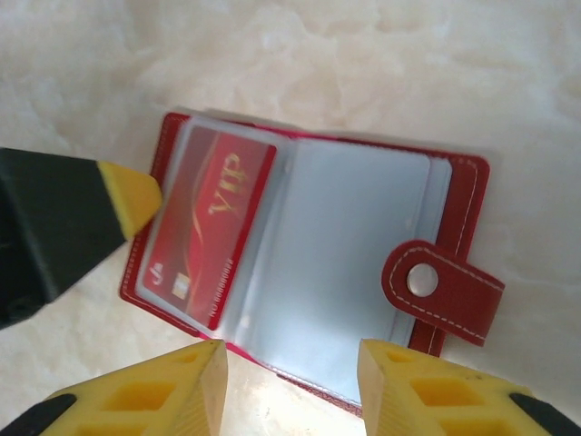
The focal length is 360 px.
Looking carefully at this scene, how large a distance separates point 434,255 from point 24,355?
0.269m

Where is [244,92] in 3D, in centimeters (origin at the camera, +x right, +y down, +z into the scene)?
(-2.3, -6.5, 18.0)

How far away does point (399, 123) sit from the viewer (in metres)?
0.144

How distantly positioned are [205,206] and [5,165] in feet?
0.249

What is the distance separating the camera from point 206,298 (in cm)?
16.3

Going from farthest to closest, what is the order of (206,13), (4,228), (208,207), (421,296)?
(206,13) → (208,207) → (4,228) → (421,296)

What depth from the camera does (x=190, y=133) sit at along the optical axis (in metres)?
0.179

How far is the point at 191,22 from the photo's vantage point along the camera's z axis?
0.202 meters

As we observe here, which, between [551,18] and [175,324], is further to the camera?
[175,324]

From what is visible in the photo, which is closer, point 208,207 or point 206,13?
point 208,207

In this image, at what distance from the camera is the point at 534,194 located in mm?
121

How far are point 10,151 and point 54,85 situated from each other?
0.539 ft

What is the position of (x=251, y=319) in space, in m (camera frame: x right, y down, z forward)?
(-0.017, 0.043, 0.158)

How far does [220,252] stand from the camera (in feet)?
0.532

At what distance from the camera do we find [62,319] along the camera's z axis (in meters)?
0.224

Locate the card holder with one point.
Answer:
[354, 227]

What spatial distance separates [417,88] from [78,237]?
14.7cm

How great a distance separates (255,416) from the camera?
0.516ft
